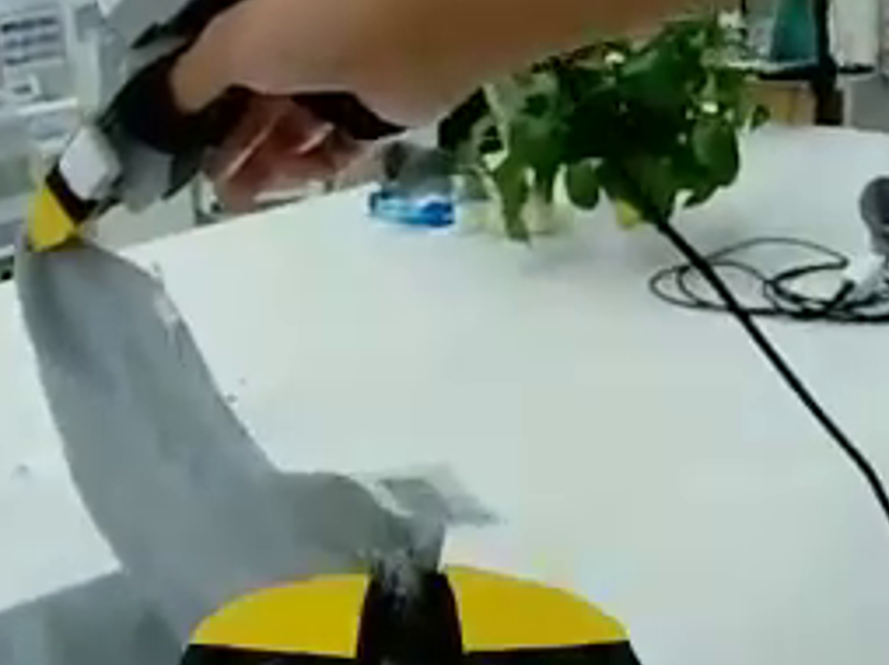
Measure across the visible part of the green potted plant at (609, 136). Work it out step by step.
Physical size ~ 35.9 cm
Edge pixels: (480, 172), (746, 98)
Apparent size = sqrt((746 - 480)**2 + (172 - 98)**2) = 276 px
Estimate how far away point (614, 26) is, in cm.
20.7
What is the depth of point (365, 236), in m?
1.118
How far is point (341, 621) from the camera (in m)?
0.091
